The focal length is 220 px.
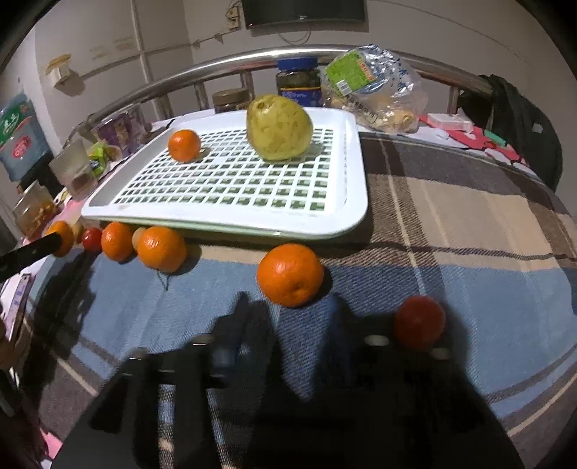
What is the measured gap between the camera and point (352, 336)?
8.7 centimetres

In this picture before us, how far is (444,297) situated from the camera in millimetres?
119

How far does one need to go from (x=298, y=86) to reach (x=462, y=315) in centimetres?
33.9

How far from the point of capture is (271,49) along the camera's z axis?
0.385 meters

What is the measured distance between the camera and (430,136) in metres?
0.299

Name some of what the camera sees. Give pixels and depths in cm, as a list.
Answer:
- red tomato (419,322): 9.2 cm
- bag (371,87): 26.4 cm
- tray (357,202): 13.7 cm

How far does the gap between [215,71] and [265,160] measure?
429 mm

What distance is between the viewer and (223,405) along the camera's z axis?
0.304 ft

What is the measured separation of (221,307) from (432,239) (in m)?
0.167

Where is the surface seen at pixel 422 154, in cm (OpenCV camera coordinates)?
(18.6, -11.7, 24.5)

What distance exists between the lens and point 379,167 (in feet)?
0.736

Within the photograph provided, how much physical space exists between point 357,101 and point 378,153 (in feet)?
0.387

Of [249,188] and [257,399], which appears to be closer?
[257,399]

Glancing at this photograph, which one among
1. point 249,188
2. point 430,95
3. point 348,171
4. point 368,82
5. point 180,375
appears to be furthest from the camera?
point 430,95

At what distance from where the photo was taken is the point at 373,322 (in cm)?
11.8

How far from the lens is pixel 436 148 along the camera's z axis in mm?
260

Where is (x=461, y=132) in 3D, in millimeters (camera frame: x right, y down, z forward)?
(372, -230, 318)

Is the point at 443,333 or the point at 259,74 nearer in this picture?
the point at 443,333
